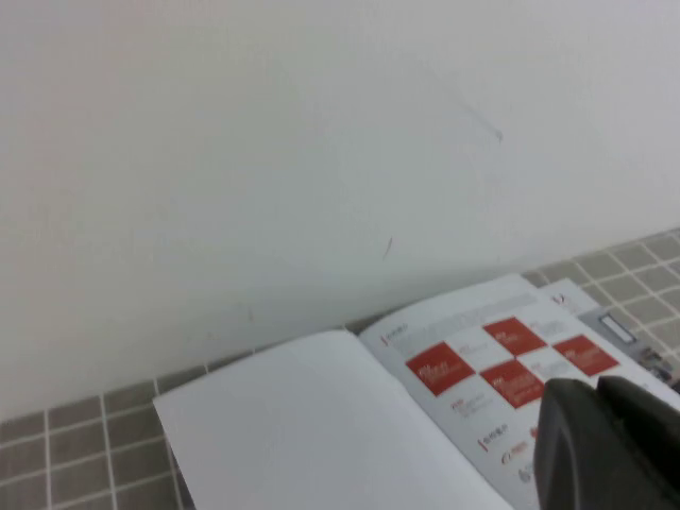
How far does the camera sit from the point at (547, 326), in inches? 25.1 in, roughly.
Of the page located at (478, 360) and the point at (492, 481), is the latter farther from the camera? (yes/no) no
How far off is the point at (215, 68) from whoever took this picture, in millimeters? About 454 mm.
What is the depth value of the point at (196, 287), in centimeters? Close to 57.0 cm.
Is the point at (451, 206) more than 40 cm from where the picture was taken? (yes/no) yes
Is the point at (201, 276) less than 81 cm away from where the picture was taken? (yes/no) yes
